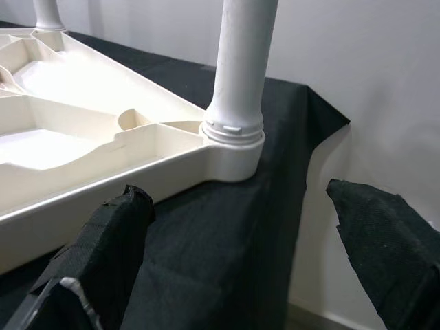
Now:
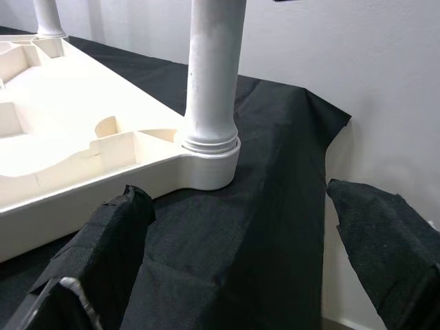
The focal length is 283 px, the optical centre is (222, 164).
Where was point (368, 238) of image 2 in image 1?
on the gripper
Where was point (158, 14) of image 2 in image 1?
[159, 10]
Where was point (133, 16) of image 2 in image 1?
[133, 12]
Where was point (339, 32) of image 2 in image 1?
[342, 30]
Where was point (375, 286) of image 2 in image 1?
on the gripper
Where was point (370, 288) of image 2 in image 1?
on the gripper
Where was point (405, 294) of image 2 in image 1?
on the gripper
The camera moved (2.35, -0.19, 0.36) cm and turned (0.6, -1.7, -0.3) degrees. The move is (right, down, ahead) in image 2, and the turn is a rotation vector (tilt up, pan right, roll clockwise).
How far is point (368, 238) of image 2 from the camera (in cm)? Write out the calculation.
Match in image 1: it moves with the camera, so can't triangulate
Depth by eye: about 8.0 cm
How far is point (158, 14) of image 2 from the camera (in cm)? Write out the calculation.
Match in image 1: (159, 10)
Lens distortion: small
With the camera's turn undone = (159, 10) rotated by (-0.6, 1.7, 0.3) degrees = (169, 14)
Shift in x = 169 - 158 = 11 px
Pixels from centre = 169 - 222 = -53 px
Depth = (focal length * move right - pixels from centre * move ahead) / shift = (283 * 2.35 - (-53) * 0.36) / 11 = (665.05 - (-19.08)) / 11 = 684.13 / 11 = 62.2 cm
